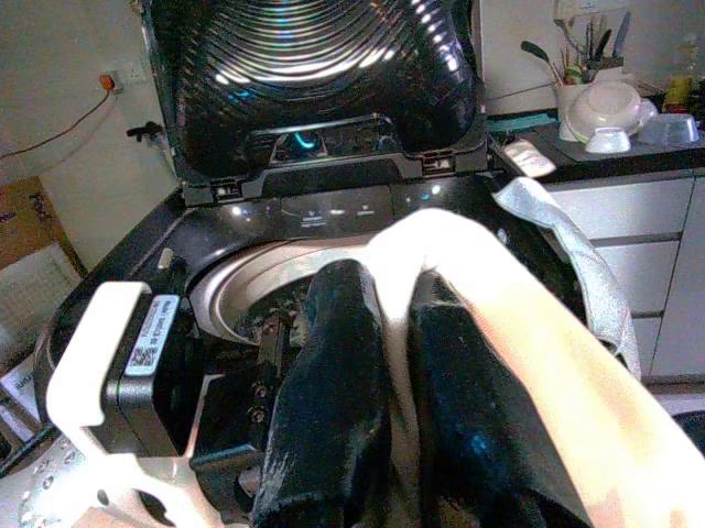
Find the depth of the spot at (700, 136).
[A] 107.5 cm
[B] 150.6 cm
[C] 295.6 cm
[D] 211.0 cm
A
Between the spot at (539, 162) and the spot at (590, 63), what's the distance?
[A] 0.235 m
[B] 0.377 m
B
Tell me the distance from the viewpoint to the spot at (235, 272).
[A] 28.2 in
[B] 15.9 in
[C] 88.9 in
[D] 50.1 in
A
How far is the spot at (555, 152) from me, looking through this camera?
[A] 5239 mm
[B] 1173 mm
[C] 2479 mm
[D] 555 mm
B
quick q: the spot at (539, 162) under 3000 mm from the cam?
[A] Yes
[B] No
A
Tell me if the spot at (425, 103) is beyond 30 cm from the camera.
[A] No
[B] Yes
B
